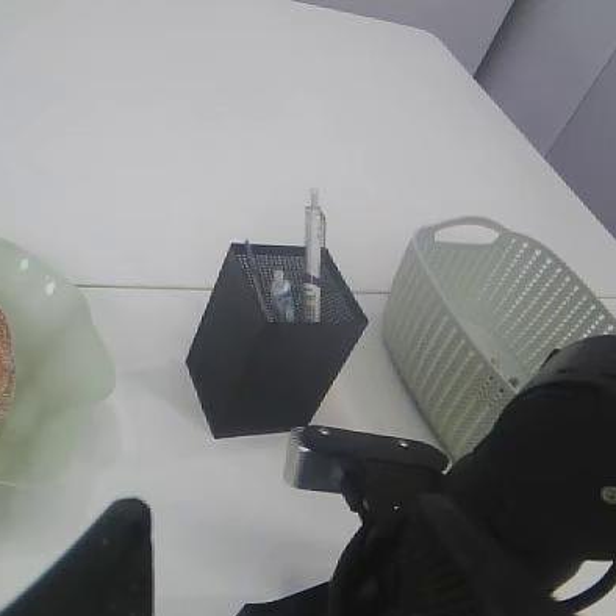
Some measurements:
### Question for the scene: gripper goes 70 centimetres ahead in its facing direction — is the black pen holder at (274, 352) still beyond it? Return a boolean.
False

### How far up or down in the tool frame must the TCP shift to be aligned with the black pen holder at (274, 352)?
Down: 9.2 centimetres

